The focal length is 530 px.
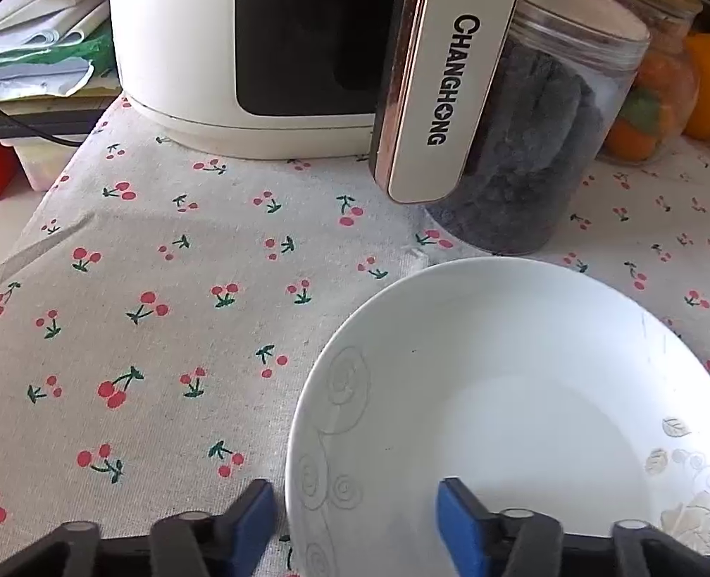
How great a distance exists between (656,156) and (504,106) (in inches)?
8.48

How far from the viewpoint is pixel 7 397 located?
0.536 ft

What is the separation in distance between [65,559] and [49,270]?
159mm

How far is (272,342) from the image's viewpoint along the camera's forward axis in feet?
0.63

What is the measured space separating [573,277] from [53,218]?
0.23m

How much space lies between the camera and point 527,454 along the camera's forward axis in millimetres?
173

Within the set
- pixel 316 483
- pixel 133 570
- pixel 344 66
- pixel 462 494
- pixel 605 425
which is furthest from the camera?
pixel 344 66

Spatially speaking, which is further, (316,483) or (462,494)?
(316,483)

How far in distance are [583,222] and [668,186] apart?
103mm

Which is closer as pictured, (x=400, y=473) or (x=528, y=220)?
(x=400, y=473)

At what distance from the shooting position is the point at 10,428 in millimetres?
156

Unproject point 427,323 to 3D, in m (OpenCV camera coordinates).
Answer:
(0.026, 0.012, 0.185)

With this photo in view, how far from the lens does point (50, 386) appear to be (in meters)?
0.17

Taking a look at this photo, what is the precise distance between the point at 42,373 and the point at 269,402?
0.09 m

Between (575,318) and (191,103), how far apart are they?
19.4 centimetres

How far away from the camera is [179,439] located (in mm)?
165

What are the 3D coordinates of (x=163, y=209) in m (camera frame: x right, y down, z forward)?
(-0.088, -0.039, 0.231)

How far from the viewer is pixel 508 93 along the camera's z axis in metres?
0.18

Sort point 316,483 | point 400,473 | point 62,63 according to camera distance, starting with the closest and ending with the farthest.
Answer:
point 316,483 < point 400,473 < point 62,63

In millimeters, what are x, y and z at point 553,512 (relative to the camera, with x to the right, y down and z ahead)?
(70, 76, 160)

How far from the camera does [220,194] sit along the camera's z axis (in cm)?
24.1

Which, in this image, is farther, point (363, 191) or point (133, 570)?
point (363, 191)

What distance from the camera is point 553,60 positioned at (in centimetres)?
16.4
